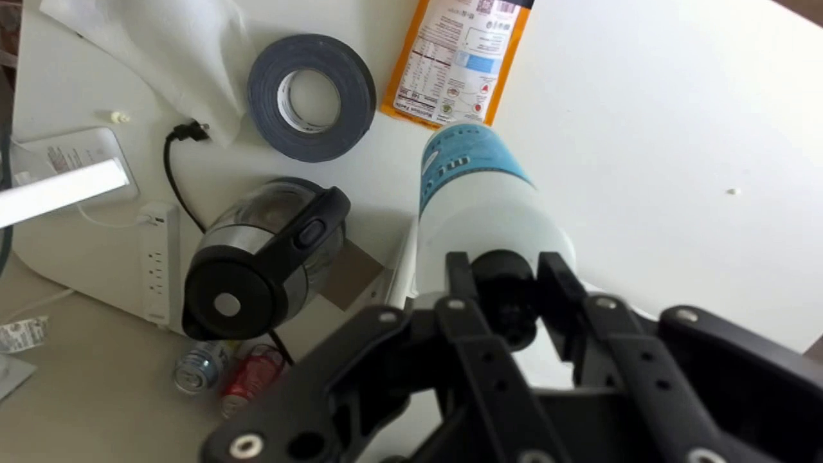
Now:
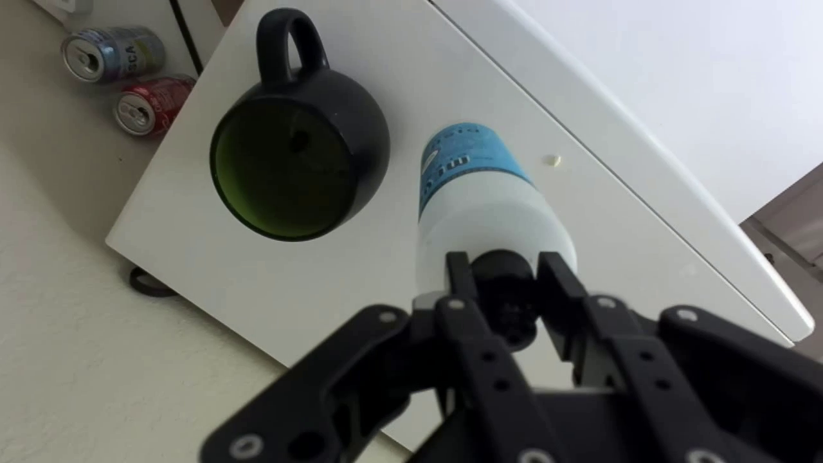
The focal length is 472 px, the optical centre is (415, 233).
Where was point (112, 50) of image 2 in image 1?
[208, 362]
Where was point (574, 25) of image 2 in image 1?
[587, 245]
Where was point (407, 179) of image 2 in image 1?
out of view
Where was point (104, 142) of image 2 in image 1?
hidden
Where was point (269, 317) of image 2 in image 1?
out of view
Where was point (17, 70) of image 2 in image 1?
[140, 398]
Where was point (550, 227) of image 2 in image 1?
moved
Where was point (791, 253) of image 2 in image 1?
out of view
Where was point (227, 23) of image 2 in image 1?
hidden
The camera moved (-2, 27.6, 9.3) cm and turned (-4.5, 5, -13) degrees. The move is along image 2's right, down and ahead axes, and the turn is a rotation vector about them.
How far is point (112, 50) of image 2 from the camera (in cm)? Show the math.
Match in image 1: (208, 362)
Lens distortion: small
Corrected for the turn = (208, 362) rotated by (4.5, -5, 13) degrees = (140, 272)
Shift in y = 272 − 50 = 222 px
Pixels from centre = 272 − 233 = 39 px
Depth = (focal length × move down − pixels from centre × move ahead) ÷ shift = (472 × 27.6 − 39 × 9.3) ÷ 222 = (13027.2 − 362.7) ÷ 222 = 12664.5 ÷ 222 = 57.0 cm
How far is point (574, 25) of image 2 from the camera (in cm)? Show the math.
Match in image 1: (587, 245)
Lens distortion: small
Corrected for the turn = (587, 245) rotated by (4.5, -5, 13) degrees = (539, 241)
Shift in y = 241 − 25 = 216 px
Pixels from centre = 241 − 233 = 8 px
Depth = (focal length × move down − pixels from centre × move ahead) ÷ shift = (472 × 27.6 − 8 × 9.3) ÷ 216 = (13027.2 − 74.4) ÷ 216 = 12952.8 ÷ 216 = 60.0 cm
